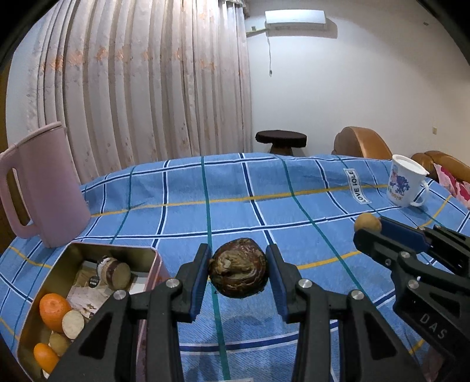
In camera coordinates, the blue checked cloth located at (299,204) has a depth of 29.9 cm.
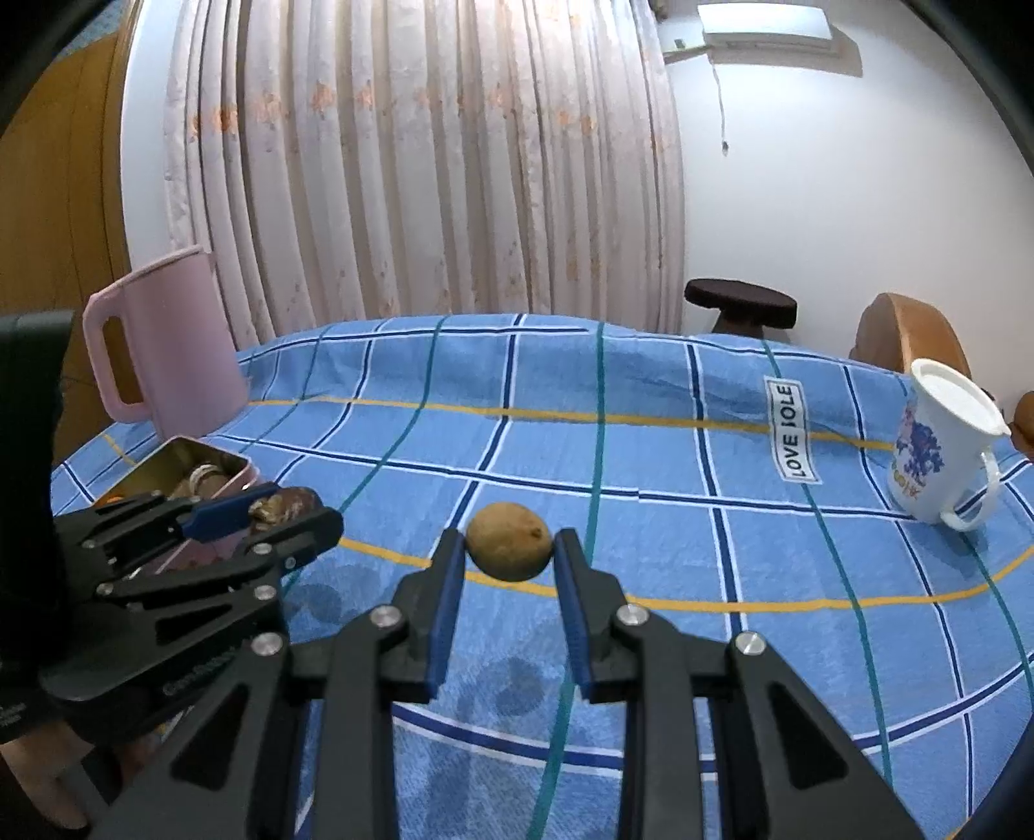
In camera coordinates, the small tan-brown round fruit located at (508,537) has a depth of 11.4 cm.
